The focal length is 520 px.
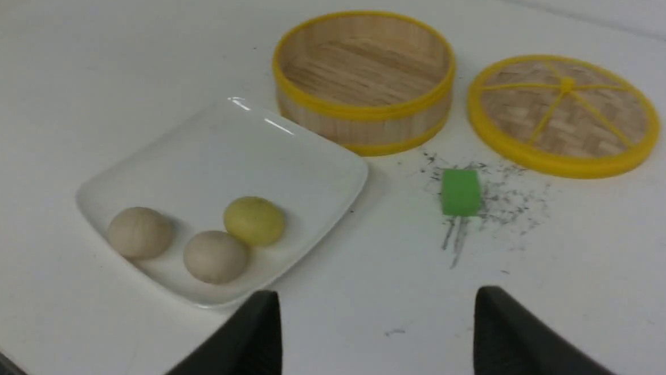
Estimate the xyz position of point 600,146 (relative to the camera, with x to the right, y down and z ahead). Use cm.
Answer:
(28.9, -4.4, 54.9)

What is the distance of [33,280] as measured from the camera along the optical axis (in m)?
0.488

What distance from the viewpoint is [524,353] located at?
8.5 centimetres

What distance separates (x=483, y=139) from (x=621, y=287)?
0.221 meters

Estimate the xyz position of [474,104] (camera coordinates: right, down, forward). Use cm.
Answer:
(17.1, -10.0, 61.7)

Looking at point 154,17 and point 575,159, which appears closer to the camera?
point 575,159

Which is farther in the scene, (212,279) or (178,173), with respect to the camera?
(178,173)

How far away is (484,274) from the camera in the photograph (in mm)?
463

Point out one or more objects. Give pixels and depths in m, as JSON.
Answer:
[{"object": "plate", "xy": [220, 144], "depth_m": 0.607}, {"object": "steamer basket", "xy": [363, 113], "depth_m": 0.550}, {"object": "woven lid", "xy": [562, 115], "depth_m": 0.574}, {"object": "green cube", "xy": [461, 192], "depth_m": 0.495}]

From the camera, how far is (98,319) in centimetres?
45.5

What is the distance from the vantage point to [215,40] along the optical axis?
0.787m

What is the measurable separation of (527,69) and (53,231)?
1.873ft

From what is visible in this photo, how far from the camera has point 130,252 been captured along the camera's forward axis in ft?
1.540

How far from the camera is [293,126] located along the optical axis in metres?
0.605

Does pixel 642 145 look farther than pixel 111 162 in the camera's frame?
No

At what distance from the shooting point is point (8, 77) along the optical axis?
0.738 metres

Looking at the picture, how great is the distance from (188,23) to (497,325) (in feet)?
2.707

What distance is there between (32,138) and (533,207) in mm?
582
